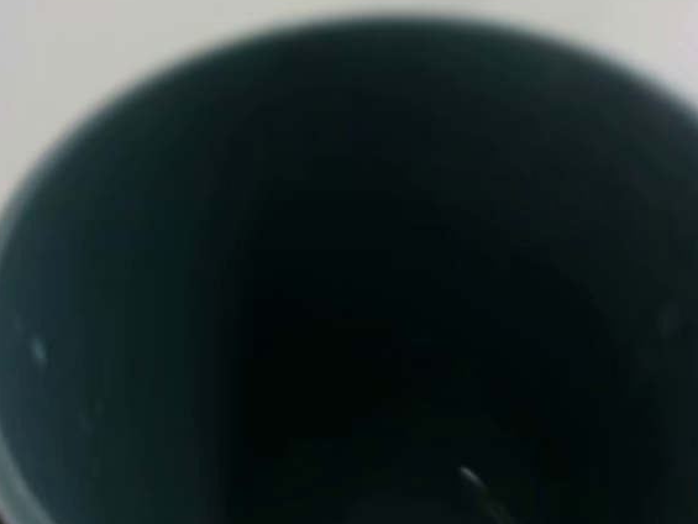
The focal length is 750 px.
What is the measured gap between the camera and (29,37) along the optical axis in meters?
0.263

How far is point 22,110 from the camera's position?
232 mm

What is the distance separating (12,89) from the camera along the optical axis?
0.240m

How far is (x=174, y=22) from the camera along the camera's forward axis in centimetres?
26.6

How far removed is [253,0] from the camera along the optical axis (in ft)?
0.905

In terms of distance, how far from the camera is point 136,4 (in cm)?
27.7

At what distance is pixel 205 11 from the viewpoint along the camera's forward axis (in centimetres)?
27.1
